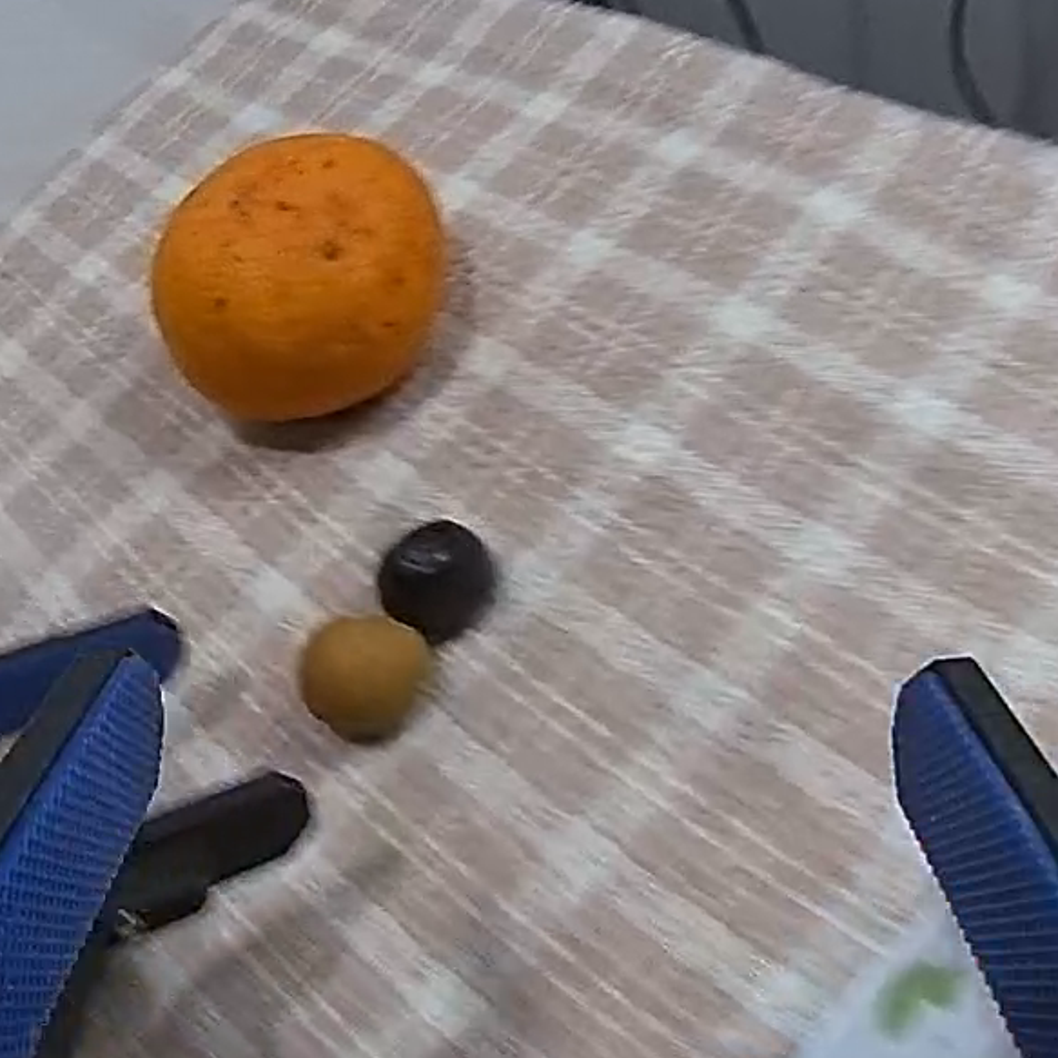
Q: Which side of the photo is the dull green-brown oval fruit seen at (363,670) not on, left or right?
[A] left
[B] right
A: [B] right
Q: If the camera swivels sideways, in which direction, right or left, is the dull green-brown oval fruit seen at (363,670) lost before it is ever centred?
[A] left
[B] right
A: [B] right
